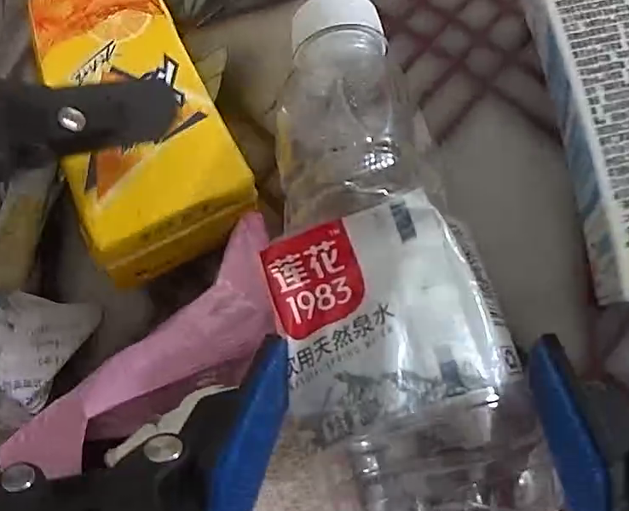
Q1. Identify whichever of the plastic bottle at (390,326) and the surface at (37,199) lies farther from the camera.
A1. The surface at (37,199)

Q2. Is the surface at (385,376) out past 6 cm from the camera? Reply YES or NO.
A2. YES

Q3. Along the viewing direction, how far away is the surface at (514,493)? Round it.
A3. 11 cm

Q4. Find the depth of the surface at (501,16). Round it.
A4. 18 cm

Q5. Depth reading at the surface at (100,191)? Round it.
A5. 17 cm

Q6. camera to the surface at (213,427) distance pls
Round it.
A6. 10 cm

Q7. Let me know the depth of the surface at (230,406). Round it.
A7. 10 cm

